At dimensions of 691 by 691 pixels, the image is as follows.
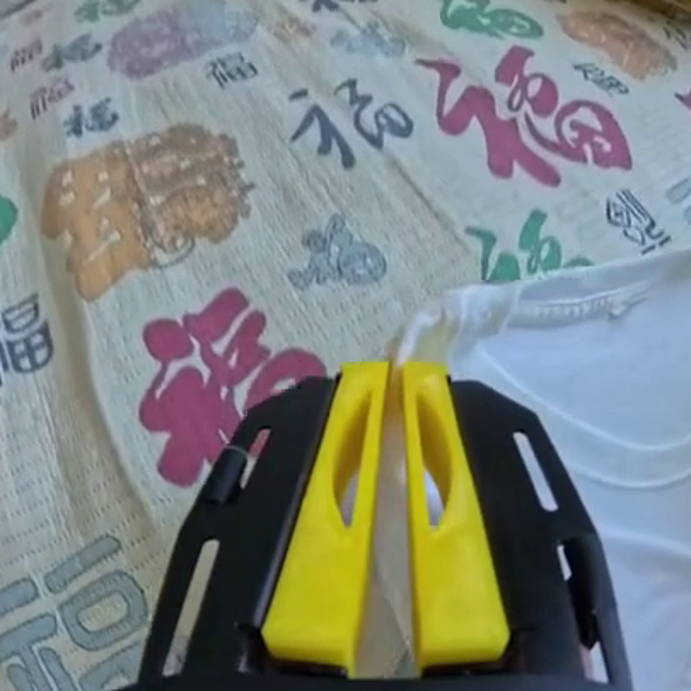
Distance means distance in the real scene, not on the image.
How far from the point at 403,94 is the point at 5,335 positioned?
39.7 cm

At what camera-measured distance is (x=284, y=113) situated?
1.324ft

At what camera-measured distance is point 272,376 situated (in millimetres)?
304

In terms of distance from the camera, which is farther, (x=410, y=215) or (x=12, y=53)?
(x=12, y=53)

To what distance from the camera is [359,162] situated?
0.377m

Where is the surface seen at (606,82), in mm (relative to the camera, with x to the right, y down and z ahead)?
(297, -308, 455)

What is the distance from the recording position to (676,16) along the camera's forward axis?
583mm

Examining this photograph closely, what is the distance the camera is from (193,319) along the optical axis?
0.318 metres

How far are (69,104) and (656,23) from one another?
836 millimetres

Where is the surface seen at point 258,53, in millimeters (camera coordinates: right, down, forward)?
(-96, -303, 445)

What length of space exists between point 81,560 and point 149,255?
0.704ft

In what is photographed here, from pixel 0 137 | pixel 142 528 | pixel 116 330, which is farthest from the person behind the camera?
pixel 0 137

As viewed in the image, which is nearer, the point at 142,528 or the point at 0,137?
the point at 142,528

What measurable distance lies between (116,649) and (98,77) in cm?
52.6

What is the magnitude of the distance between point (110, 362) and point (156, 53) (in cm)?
36.7

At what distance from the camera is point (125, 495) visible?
0.885ft

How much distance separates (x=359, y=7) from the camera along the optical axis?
1.598 feet

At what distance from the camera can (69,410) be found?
0.291m

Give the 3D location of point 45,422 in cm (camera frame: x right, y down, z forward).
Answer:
(-20.3, 5.1, 28.8)

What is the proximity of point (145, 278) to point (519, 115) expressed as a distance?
364 millimetres

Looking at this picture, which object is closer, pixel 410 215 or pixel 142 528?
pixel 142 528

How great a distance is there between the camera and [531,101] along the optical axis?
421 millimetres

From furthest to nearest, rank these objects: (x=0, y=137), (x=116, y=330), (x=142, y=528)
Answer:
1. (x=0, y=137)
2. (x=116, y=330)
3. (x=142, y=528)
